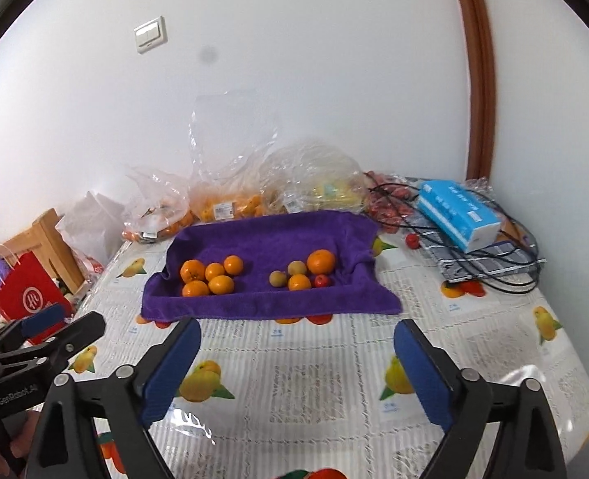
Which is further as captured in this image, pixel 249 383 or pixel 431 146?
pixel 431 146

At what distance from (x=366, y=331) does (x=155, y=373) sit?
27.6cm

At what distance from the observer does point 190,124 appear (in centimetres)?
37.7

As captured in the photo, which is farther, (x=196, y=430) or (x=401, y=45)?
(x=401, y=45)

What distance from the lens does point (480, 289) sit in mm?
303

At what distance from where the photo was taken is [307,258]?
386 millimetres

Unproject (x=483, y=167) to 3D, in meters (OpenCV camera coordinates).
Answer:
(0.501, -0.198, 0.516)

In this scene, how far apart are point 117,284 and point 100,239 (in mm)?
252

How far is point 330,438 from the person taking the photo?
0.617ft

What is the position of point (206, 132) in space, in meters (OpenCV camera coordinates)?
(-0.152, -0.187, 0.394)

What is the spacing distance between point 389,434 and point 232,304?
0.829 ft

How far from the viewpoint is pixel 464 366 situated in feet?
0.72

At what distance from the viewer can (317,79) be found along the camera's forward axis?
1.628 ft

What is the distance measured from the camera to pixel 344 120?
1.802ft

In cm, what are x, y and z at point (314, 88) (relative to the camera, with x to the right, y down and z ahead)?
(4.5, -34.9, 50.8)

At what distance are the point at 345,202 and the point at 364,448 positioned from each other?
37.7 centimetres

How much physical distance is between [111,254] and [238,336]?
0.56m

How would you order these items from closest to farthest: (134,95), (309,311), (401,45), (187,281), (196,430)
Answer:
(196,430)
(309,311)
(187,281)
(401,45)
(134,95)

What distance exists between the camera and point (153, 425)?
0.20 meters

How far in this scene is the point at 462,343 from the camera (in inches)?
9.67

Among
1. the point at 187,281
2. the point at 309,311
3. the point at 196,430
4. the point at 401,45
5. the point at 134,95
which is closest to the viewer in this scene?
the point at 196,430

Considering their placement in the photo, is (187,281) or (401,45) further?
(401,45)

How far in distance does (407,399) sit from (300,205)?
1.230 feet
